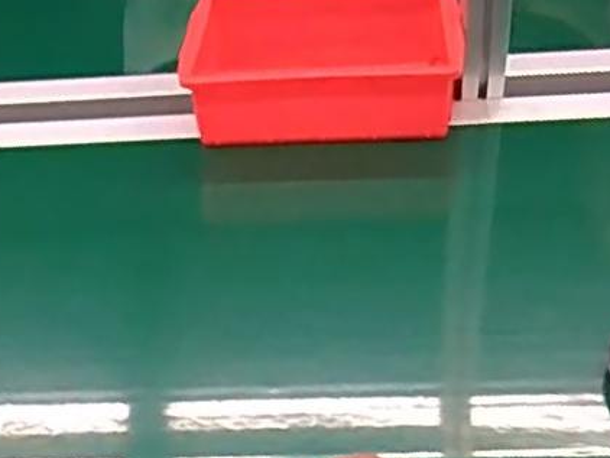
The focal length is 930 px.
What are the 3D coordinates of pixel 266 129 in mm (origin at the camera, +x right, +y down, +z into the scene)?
(-34, -87, 819)

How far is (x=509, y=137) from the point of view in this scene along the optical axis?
884 mm

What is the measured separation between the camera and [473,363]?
1079mm

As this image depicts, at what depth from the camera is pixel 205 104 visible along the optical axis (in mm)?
808

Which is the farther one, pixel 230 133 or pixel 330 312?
pixel 330 312

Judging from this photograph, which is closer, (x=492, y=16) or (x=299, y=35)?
(x=492, y=16)

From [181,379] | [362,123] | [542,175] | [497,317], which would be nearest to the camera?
[362,123]

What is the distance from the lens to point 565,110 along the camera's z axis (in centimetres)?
87.1

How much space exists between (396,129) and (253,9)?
0.202m

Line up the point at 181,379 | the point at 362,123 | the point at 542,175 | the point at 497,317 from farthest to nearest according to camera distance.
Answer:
the point at 181,379 → the point at 497,317 → the point at 542,175 → the point at 362,123

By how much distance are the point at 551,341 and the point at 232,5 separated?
0.503 metres

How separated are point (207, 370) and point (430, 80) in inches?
22.44

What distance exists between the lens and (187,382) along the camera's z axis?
3.967 ft

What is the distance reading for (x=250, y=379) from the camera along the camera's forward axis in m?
1.191

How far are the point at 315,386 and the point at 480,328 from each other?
0.224m

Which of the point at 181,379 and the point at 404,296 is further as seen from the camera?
the point at 181,379

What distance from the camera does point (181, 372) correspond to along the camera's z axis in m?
1.212

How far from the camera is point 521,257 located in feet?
3.124

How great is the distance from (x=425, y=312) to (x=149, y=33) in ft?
1.631

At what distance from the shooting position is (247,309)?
3.852 ft

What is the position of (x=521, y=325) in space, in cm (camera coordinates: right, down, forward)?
(24.1, 10.8, 103.4)

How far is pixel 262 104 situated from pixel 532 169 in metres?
0.276

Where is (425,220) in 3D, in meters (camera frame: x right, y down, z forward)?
(0.133, -0.009, 1.031)
